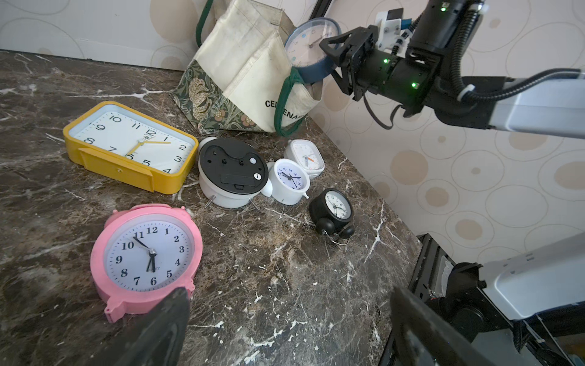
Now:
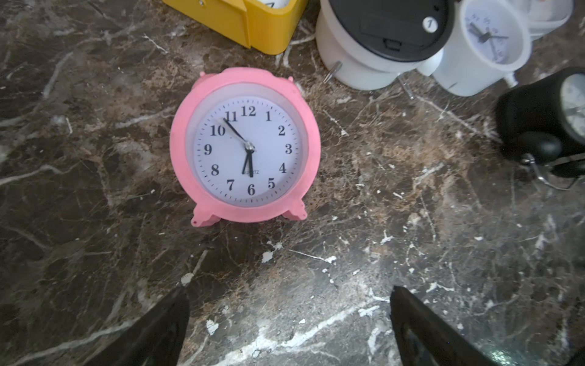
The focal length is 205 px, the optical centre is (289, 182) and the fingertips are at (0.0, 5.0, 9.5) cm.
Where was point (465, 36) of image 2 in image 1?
[278, 178]
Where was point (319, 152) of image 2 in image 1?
[202, 247]
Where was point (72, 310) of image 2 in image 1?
out of view
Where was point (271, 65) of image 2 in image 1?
[169, 200]
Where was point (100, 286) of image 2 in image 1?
out of view
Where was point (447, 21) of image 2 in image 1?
[265, 174]
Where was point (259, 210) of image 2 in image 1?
[160, 291]
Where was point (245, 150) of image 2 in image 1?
[149, 255]
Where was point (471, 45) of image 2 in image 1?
[282, 182]
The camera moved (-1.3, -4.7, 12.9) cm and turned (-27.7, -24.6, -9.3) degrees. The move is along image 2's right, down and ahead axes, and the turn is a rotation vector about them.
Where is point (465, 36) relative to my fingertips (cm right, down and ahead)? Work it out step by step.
In image 1: (278, 178)
Lens distortion: small
Without the rotation = (278, 178) rotated by (27.7, 24.6, 9.3) degrees = (388, 69)
Parallax in x = 388 - 465 = -77 px
Pixels from centre = 388 - 289 = 99 px
Depth = (focal length * move right - pixels from centre * move ahead) / parallax = (205 * (-1.3) - 99 * 12.9) / (-77) = (-266.5 - 1277.1) / (-77) = -1543.6 / (-77) = 20.0 cm
Right of the camera ≈ 17.2 cm
Down from the camera ≈ -13.4 cm
Offset = (right, down, depth) - fingertips = (17.2, -13.4, 20.0) - (0.0, 5.0, 9.5) = (17.2, -18.4, 10.5) cm
If I closed now, would that point be between the fingertips? no
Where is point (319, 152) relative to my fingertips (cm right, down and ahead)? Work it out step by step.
In image 1: (202, 247)
Lens distortion: small
Without the rotation = (202, 247) rotated by (27.7, 24.6, 9.3) degrees = (296, 137)
Parallax in x = 296 - 319 = -23 px
Pixels from centre = 296 - 289 = 7 px
Depth = (focal length * move right - pixels from centre * move ahead) / parallax = (205 * (-1.3) - 7 * 12.9) / (-23) = (-266.5 - 90.3) / (-23) = -356.8 / (-23) = 15.5 cm
Right of the camera = (x - centre x) * depth / focal length = (319 - 289) * 15.5 / 205 = 2.3 cm
Down from the camera = (y - centre y) * depth / focal length = (152 - 182) * 15.5 / 205 = -2.3 cm
Offset = (right, down, depth) - fingertips = (2.3, -2.3, 15.5) - (0.0, 5.0, 9.5) = (2.3, -7.3, 6.0) cm
If I closed now, would that point be between the fingertips? no
